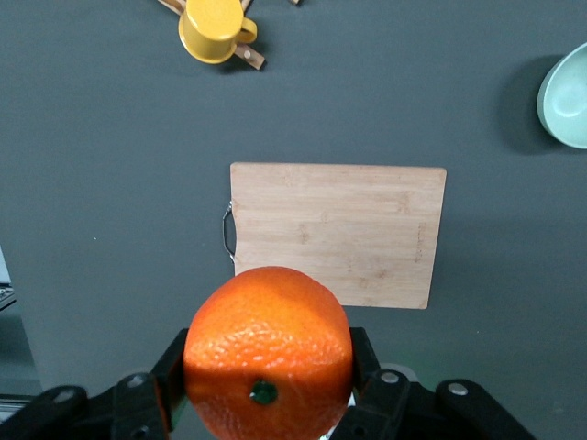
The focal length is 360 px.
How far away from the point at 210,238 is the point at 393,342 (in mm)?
373

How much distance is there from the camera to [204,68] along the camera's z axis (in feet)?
1.73

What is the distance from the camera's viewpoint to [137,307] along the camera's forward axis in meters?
0.67

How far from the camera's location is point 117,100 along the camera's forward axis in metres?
0.55

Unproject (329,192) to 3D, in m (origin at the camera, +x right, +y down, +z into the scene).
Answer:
(0.052, -0.048, 0.555)

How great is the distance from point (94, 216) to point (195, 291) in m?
0.22

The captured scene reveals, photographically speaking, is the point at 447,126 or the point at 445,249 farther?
the point at 445,249

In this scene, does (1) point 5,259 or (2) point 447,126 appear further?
(1) point 5,259

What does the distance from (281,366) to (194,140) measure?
50.3 centimetres

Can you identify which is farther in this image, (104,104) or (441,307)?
(441,307)

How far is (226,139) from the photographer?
1.828 ft

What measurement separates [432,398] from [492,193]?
51.9 cm

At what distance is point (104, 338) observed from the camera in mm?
693

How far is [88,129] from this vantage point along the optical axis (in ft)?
1.87

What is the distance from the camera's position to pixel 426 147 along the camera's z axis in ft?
1.75

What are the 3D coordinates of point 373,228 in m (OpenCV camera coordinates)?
(0.123, 0.008, 0.566)

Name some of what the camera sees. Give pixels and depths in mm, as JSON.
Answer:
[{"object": "orange", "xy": [269, 354], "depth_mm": 120}]

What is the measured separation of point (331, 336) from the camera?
0.13 meters
